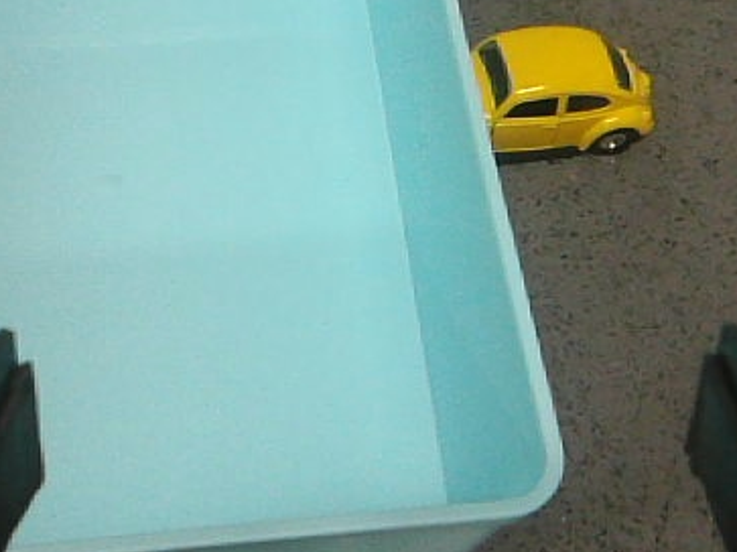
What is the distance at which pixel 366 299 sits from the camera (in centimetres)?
36.0

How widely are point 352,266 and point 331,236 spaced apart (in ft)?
0.048

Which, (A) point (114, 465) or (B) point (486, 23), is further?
(B) point (486, 23)

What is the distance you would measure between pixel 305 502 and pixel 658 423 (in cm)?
12.2

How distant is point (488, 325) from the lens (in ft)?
0.888

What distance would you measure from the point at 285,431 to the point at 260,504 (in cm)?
2.4

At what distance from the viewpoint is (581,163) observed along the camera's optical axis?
0.397 meters

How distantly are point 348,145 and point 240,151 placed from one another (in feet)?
0.139

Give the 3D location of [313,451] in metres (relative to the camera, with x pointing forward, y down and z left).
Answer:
(0.332, 0.056, 0.018)

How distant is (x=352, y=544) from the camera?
0.237m

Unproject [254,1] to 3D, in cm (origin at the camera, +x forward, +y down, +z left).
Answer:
(42.2, -11.9, 4.9)

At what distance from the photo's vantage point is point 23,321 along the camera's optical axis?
346 mm

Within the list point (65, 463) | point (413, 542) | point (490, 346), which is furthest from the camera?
point (65, 463)

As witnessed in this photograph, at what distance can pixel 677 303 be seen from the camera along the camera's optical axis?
36.9 centimetres

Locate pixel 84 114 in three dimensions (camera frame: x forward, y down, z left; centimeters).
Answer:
(38.9, -6.3, 11.2)

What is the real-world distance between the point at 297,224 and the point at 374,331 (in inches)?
2.02

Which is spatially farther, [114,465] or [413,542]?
[114,465]

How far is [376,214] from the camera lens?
14.86 inches

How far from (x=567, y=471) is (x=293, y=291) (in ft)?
0.364

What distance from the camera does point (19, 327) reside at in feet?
1.130

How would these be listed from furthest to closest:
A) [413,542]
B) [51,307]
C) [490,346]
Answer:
[51,307] → [490,346] → [413,542]

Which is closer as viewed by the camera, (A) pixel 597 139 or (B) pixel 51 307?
(B) pixel 51 307

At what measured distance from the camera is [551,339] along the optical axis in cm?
35.9
